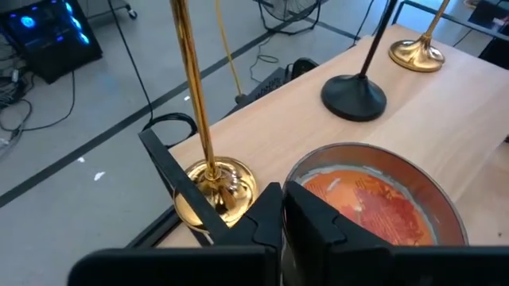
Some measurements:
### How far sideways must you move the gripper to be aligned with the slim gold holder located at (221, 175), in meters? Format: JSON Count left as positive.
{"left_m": 0.036}

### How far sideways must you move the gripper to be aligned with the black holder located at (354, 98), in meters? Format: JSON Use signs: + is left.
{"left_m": -0.087}

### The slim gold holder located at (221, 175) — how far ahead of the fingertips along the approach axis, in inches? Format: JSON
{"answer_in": 3.0}

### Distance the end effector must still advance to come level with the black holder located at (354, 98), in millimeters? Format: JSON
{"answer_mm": 162}

